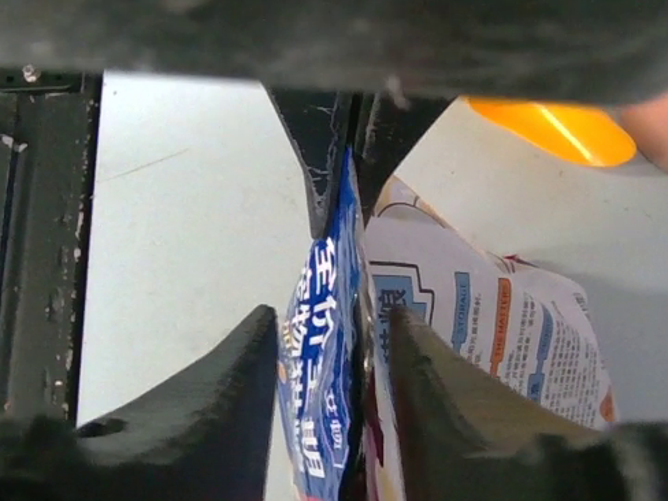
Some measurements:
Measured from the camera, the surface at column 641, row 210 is 0.432 m away.
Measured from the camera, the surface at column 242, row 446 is 0.093 m away.
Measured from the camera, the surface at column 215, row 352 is 0.109 m away.
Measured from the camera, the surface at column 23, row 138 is 0.464 m away.
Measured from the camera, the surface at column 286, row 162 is 0.452 m away.
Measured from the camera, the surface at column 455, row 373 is 0.098 m away.
